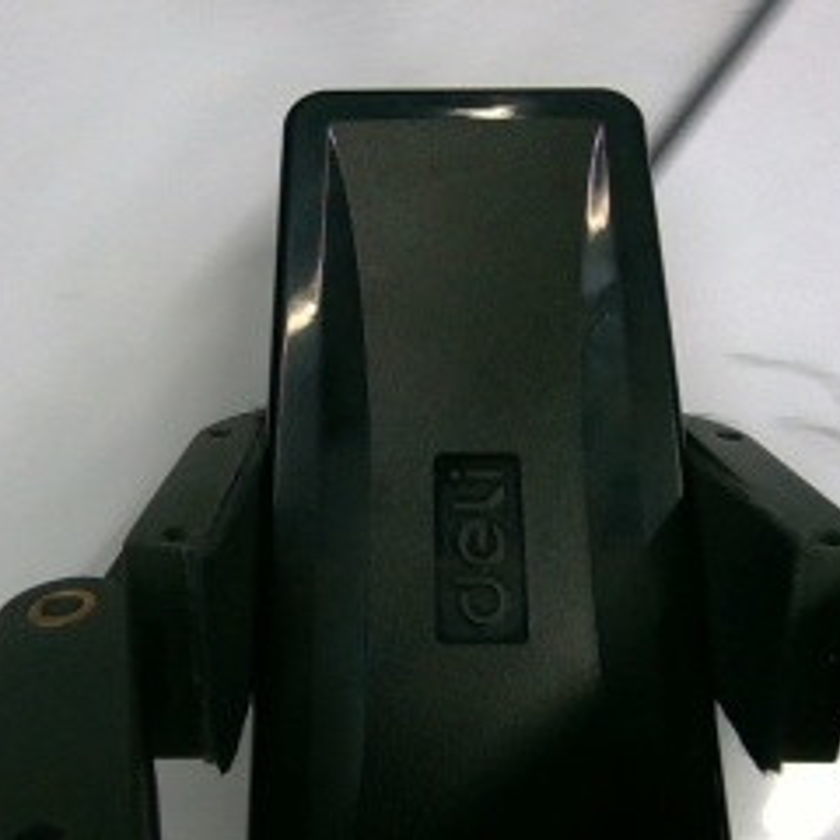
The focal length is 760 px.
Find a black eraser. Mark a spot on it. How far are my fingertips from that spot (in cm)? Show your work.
Where the fingertips would meet: at (464, 470), depth ≈ 11.4 cm
Black eraser: at (470, 456), depth ≈ 8.1 cm
Forward = object depth − fingertip depth = 8.1 − 11.4 = -3.3 cm
Right of the fingertips ≈ -0.2 cm
Down from the fingertips ≈ -0.4 cm
Straight-line distance = √(forward² + right² + down²) = √((-3.3)² + (-0.2)² + (-0.4)²) = 3.3 cm
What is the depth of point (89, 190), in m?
0.147
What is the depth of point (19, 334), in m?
0.139
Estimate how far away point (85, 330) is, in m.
0.138
